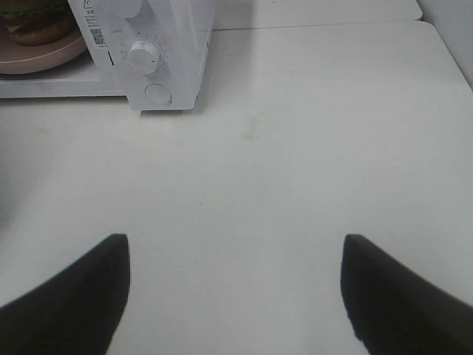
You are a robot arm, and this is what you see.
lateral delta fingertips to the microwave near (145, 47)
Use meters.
Left 0.102 meters

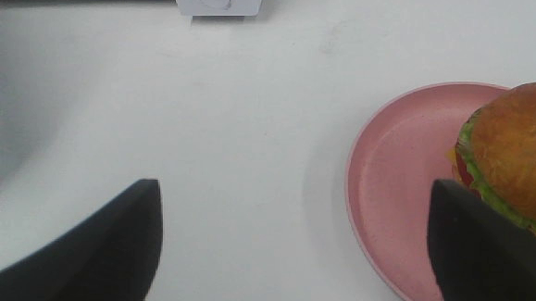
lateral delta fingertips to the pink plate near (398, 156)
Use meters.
Right 0.093 meters

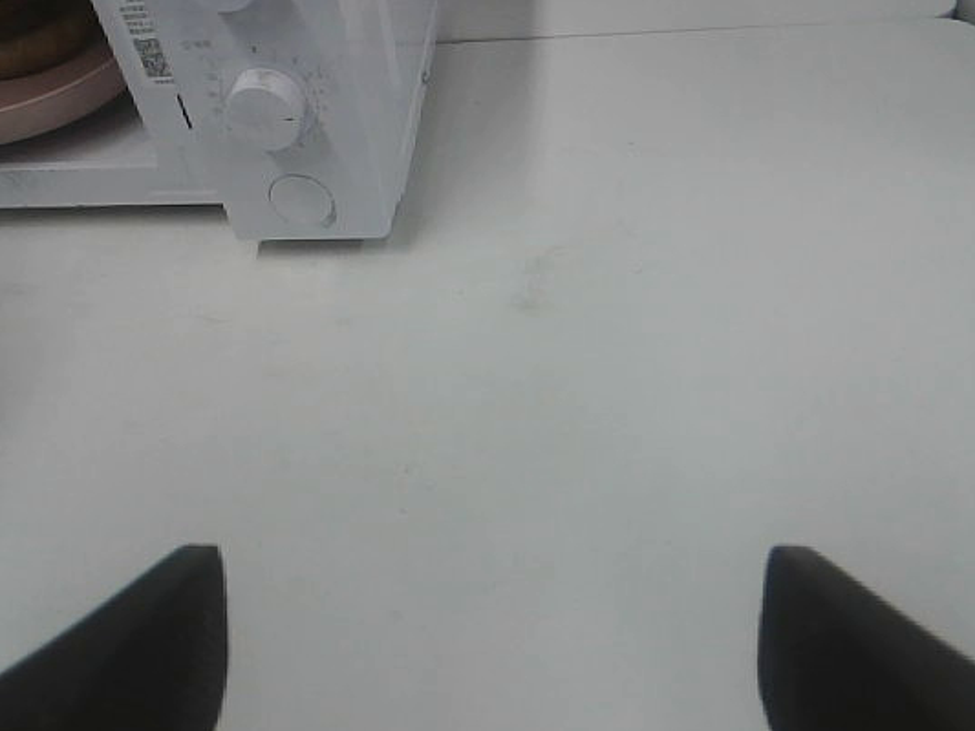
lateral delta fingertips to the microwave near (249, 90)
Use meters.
Left 0.112 meters

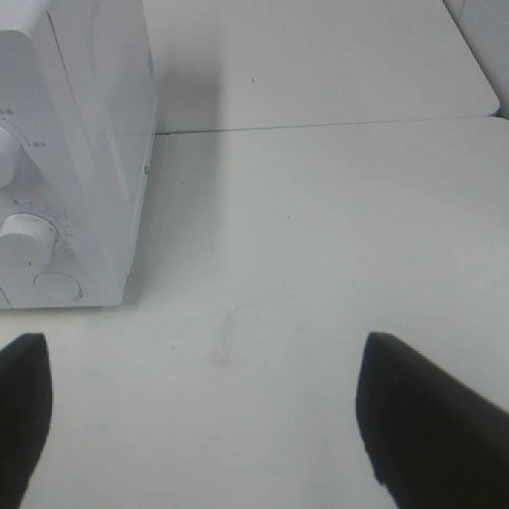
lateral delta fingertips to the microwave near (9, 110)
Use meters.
Left 0.102 meters

